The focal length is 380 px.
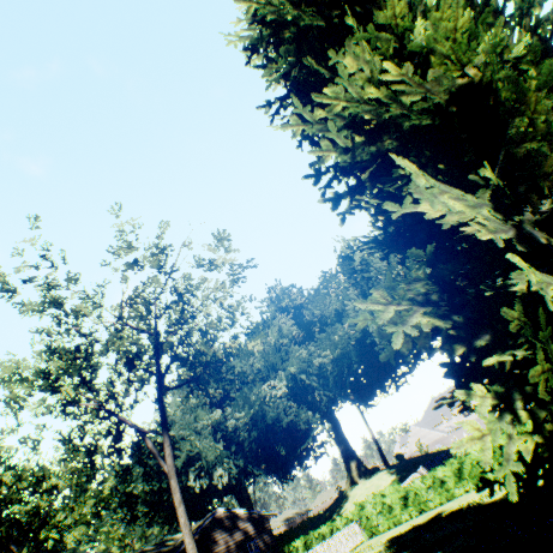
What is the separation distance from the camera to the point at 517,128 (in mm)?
5576

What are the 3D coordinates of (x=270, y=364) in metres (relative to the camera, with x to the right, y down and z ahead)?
(-0.76, 10.97, 48.34)

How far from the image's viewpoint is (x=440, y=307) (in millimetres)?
7678

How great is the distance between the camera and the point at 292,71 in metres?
11.0

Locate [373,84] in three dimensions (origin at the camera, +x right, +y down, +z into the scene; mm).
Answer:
(2314, -4572, 9034)

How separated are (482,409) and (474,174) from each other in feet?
14.5

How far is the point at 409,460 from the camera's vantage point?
51.2 meters

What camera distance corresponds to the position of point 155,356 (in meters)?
25.4

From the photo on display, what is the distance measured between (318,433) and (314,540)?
10128 mm

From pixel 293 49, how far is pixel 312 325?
2069 inches

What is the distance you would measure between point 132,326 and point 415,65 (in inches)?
825

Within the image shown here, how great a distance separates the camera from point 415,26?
832cm

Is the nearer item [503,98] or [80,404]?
[503,98]

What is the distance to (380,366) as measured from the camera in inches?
2040

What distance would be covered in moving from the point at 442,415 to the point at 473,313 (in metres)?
79.9

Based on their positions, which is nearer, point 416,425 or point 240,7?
point 240,7

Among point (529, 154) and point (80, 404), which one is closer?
point (529, 154)

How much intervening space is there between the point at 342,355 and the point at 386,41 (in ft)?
140

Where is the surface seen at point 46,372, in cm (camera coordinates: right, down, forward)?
(-1326, 552, 2235)

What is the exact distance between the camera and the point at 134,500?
1821 inches

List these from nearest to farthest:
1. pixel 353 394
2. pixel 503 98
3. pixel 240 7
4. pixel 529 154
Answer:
1. pixel 503 98
2. pixel 529 154
3. pixel 240 7
4. pixel 353 394

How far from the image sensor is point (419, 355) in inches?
334

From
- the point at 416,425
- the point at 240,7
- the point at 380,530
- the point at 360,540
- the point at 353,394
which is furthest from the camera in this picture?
the point at 416,425
